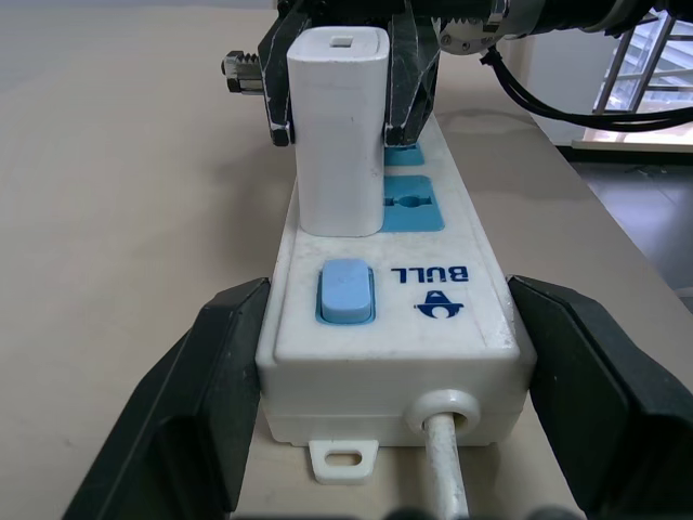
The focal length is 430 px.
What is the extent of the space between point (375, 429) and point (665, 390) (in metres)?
0.059

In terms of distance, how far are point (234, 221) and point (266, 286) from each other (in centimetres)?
9.3

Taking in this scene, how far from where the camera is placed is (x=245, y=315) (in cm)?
8.4

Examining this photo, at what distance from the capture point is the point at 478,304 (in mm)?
95

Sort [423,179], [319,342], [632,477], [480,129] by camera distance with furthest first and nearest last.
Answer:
1. [480,129]
2. [423,179]
3. [319,342]
4. [632,477]

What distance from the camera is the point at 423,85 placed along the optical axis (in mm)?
108

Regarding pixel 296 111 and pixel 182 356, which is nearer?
pixel 182 356

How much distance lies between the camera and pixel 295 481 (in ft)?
0.326

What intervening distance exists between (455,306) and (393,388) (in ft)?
0.074

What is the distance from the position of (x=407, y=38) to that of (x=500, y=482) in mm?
116

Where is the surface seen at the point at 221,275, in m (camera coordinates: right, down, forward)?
(-0.046, 0.005, 0.158)

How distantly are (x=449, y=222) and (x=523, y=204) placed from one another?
4.34 inches

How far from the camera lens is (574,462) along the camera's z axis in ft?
0.235

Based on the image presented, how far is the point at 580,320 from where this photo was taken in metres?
0.073

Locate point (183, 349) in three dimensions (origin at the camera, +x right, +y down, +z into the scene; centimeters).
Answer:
(-2.7, 1.4, 7.0)

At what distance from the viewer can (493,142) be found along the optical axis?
0.894 feet

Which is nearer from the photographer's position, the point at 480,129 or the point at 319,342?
the point at 319,342

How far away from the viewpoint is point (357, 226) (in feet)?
0.376

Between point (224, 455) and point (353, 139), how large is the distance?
70 millimetres

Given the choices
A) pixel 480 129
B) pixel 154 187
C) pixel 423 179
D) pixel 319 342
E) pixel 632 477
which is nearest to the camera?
pixel 632 477

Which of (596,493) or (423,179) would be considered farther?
(423,179)

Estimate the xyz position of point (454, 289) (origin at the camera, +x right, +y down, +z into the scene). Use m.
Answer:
(0.025, 0.006, 0.099)

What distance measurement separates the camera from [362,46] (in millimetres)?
96
